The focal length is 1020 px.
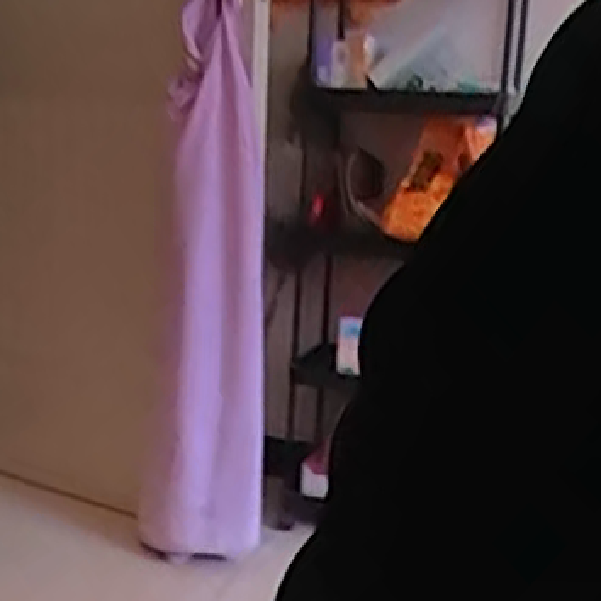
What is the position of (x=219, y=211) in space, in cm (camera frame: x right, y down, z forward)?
(-11.7, -12.8, 148.7)

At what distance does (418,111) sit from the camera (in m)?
1.63

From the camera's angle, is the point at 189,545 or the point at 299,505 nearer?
the point at 189,545

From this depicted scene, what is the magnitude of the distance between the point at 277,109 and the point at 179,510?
2.148ft

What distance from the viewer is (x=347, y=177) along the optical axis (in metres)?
1.61

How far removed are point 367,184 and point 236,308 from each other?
30.5cm

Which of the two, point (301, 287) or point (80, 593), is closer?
point (80, 593)

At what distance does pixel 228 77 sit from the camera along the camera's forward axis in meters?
1.47

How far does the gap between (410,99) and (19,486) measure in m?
1.34

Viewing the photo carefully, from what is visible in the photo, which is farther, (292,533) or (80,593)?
(292,533)

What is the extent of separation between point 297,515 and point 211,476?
0.28 m

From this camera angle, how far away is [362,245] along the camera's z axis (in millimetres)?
1852

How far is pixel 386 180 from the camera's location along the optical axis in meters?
1.66

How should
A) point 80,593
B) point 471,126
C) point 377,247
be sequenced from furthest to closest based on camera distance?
point 377,247 > point 471,126 > point 80,593

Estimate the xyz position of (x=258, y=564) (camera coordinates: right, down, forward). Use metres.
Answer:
(-0.068, 0.431, 1.629)

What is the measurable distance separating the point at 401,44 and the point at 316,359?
54.1 cm

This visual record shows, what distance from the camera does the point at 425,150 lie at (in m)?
1.63

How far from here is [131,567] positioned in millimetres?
1552

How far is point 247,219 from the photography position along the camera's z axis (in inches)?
59.91

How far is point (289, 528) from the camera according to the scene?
5.694 ft

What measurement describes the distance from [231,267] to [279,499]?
0.49 m

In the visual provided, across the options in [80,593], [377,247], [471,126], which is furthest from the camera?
[377,247]

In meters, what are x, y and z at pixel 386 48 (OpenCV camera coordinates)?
(0.134, -0.395, 1.660)
